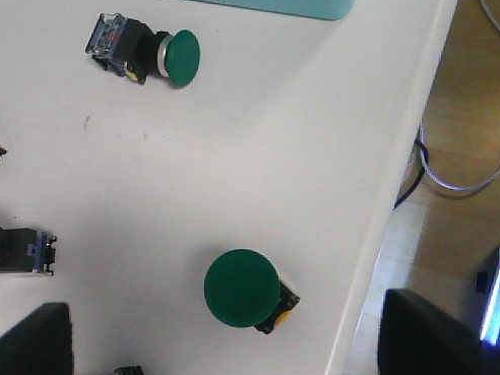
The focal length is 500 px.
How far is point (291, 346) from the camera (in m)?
0.303
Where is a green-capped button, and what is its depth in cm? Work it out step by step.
Pixel: (242, 282)
Endpoints: (242, 249), (242, 326)
Span in the image = 326 − 249 = 77 px
True span ≈ 3.7 cm
Depth = focal length × true span ÷ span in the image = 500 × 3.7 ÷ 77 = 24.0 cm
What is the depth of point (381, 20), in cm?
33.9
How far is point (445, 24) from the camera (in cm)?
33.4
